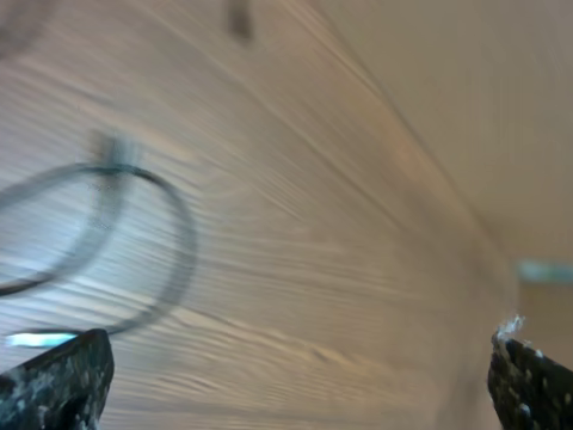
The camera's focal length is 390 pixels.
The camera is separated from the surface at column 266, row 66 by 387 mm.
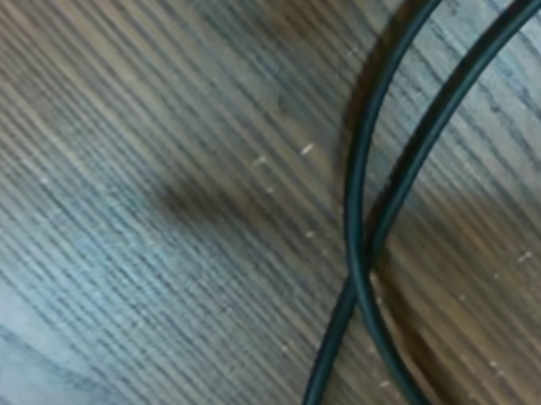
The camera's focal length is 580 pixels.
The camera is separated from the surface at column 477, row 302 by 134 mm.
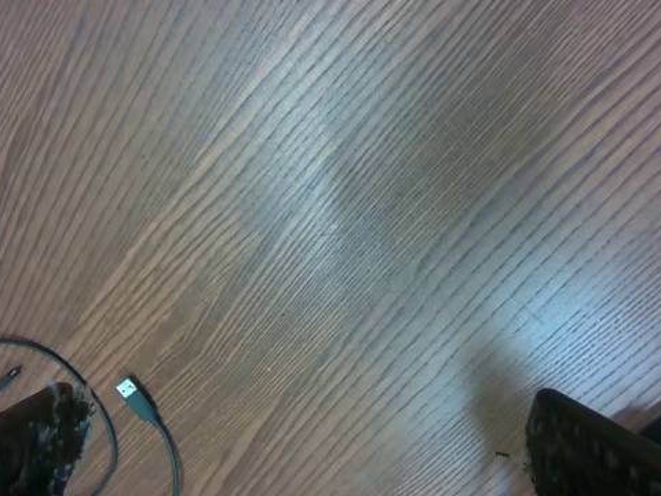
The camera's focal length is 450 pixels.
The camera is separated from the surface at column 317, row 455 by 367 mm.
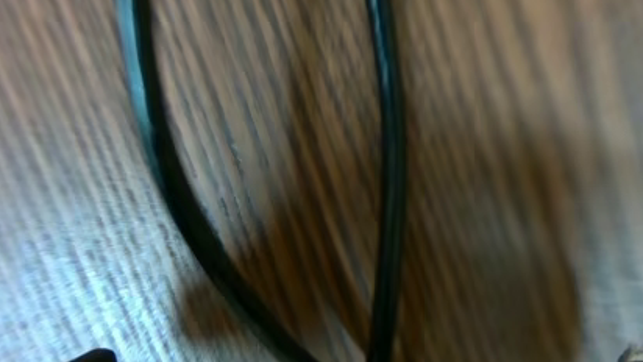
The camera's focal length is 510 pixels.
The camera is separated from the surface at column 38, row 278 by 116 mm.
